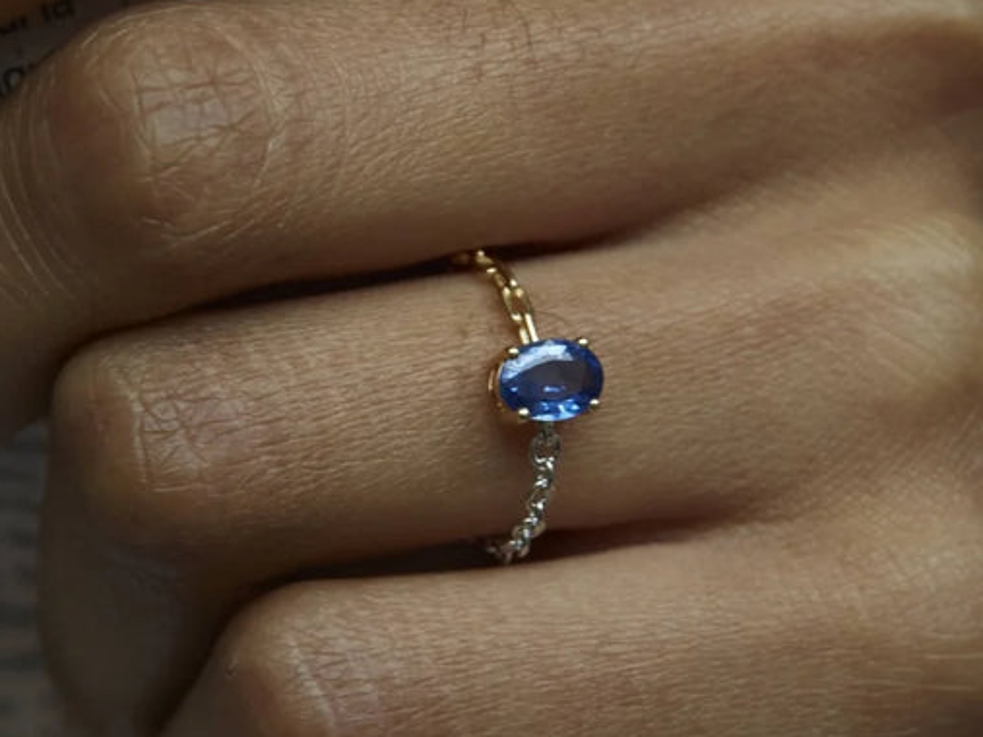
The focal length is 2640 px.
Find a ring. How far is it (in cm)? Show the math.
Pixel: (536, 396)
Opposite edges: (512, 270), (526, 553)
Span in pixels = √((526 − 512)² + (553 − 270)²) = 283 px
True span ≈ 1.8 cm
Distance from the camera = focal length × true span / span in pixels = 2640 × 1.8 / 283 = 16.8 cm
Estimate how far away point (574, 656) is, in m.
0.170
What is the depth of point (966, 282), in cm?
18.8
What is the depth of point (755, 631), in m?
0.175
